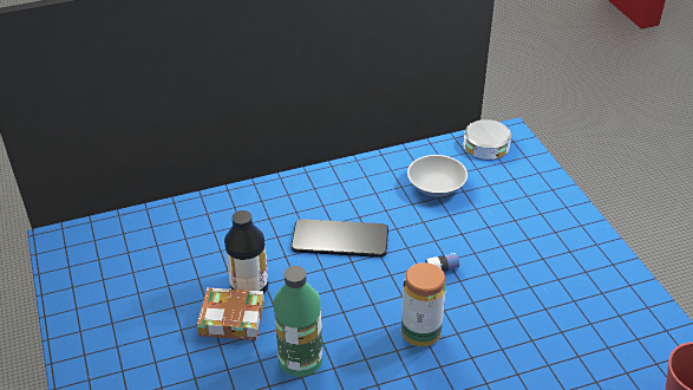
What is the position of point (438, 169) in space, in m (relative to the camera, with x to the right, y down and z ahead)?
(0.166, -0.046, 1.648)

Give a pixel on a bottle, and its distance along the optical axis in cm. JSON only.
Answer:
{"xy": [298, 324], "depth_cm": 123.4}

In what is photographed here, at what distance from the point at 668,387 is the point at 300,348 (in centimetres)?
49.8

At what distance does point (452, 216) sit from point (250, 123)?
464mm

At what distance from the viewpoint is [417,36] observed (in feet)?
5.873

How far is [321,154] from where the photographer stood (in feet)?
6.216

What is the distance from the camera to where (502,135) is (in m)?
1.682

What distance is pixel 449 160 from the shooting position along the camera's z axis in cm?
164.1

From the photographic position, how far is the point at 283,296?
1.227 m

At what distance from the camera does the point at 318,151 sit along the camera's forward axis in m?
1.887

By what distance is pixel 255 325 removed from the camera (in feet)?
4.418

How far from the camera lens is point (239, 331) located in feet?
4.430

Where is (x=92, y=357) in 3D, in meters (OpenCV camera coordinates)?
(-0.379, 0.242, 1.337)
